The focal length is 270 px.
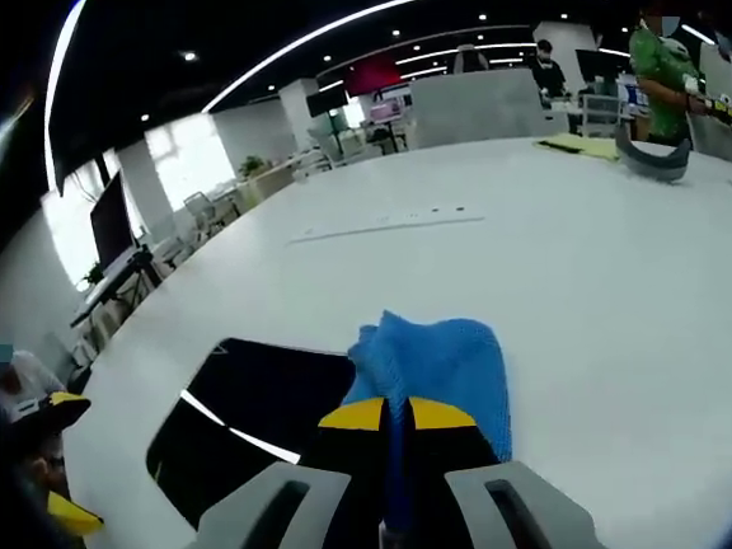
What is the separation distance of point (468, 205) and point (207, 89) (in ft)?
18.20

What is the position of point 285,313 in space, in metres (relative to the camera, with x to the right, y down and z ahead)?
(-0.079, 0.038, 0.252)

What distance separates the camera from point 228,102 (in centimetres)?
431.0

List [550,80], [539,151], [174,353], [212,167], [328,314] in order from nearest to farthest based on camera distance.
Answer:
1. [328,314]
2. [174,353]
3. [539,151]
4. [550,80]
5. [212,167]

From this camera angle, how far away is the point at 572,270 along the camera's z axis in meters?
0.17

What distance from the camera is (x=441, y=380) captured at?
0.373ft

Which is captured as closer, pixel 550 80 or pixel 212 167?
pixel 550 80

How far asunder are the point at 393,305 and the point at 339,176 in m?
0.71

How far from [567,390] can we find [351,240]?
0.29 m

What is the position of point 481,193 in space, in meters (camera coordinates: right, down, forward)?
(0.164, -0.118, 0.347)

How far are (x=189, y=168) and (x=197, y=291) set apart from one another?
197.51 inches

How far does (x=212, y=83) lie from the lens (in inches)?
131.03

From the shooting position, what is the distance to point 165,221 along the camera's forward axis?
11.723 feet

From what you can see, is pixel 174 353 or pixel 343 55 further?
pixel 343 55

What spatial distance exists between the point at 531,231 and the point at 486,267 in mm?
78

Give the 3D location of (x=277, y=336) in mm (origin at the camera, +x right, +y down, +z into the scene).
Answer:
(-79, 54, 224)

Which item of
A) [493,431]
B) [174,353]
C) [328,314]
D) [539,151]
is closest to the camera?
[493,431]

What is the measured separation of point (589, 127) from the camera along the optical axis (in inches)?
64.77

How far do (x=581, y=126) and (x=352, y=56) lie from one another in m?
5.13

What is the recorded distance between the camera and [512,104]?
0.66m

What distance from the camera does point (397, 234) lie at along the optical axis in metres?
0.32

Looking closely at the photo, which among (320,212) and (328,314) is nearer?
(328,314)

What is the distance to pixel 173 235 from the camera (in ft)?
12.13
